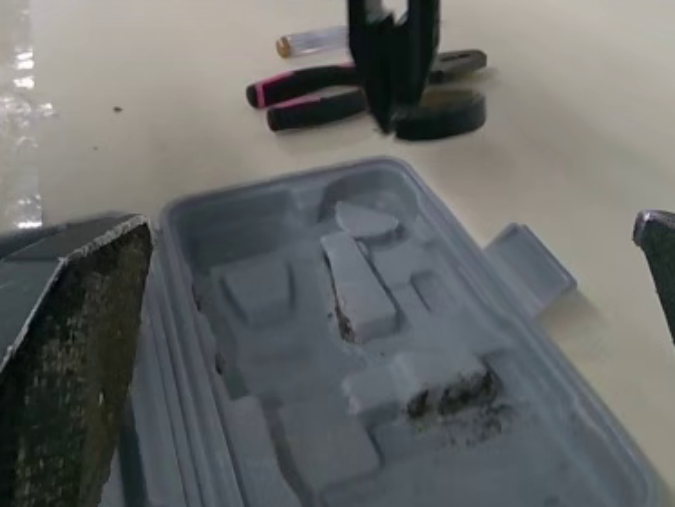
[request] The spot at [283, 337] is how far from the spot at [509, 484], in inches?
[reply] 3.6 inches
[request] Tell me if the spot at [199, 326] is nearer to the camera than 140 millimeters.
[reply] Nope
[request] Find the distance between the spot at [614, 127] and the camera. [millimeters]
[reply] 387 millimeters
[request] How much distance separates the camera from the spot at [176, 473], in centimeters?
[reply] 21.7 centimeters
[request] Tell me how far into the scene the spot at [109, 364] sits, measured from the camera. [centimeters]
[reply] 8.3 centimeters
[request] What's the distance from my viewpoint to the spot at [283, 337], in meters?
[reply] 0.263 meters
